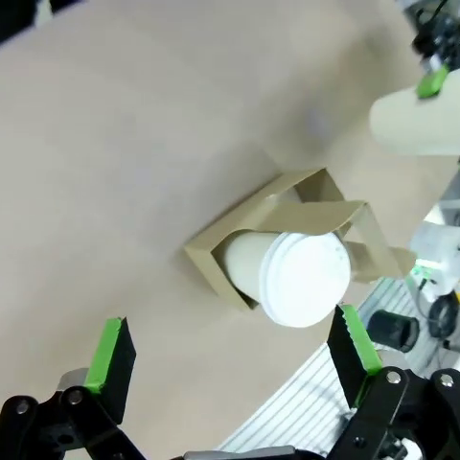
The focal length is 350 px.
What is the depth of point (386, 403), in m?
0.078
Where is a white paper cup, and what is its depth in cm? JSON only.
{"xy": [296, 273], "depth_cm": 27.1}
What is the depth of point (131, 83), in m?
0.399
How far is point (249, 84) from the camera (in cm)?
45.8
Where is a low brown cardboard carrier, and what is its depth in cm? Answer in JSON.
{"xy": [324, 213], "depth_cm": 27.6}
